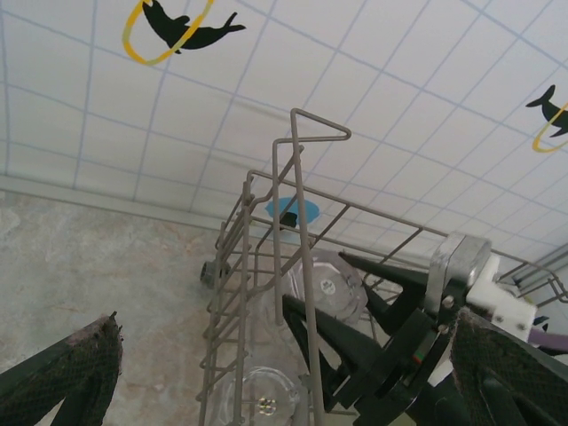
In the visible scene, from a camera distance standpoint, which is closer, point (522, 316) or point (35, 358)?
point (35, 358)

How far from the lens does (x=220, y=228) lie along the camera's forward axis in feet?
1.66

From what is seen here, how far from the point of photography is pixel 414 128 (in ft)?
1.50

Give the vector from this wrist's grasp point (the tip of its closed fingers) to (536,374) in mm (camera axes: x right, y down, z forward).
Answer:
(46, -3, -31)

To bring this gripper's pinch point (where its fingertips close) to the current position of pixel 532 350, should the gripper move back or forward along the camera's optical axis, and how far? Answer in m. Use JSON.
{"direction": "back", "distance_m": 0.025}

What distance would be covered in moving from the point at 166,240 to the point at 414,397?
1.151 ft

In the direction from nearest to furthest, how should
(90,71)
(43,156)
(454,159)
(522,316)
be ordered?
(522,316), (90,71), (43,156), (454,159)

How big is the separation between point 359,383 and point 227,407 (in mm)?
204

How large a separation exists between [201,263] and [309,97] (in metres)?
0.25

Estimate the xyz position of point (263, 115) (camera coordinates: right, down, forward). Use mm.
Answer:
(-24, -118, 417)

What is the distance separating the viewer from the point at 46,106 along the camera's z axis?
37.2cm

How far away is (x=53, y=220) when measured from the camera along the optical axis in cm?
40.1

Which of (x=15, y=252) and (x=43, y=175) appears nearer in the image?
(x=15, y=252)

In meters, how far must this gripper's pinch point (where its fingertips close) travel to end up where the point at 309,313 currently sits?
0.12

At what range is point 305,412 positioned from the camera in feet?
1.18

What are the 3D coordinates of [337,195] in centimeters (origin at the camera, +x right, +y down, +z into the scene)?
(8.5, -2.9, 54.1)

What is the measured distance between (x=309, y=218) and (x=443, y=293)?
15.23 inches

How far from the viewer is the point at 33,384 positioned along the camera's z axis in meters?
0.06

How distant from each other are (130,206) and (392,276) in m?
0.36

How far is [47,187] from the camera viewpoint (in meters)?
0.43

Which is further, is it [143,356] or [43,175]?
[43,175]

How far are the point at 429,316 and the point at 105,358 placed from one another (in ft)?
0.66

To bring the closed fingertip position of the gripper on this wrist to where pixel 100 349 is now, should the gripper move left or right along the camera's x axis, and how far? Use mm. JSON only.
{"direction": "left", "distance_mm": 46}

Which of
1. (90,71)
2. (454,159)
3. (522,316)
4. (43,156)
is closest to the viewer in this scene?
(522,316)

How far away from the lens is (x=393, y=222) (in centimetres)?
60.6

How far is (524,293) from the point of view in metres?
0.80

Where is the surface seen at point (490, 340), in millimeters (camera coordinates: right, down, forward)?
(47, 29, 78)
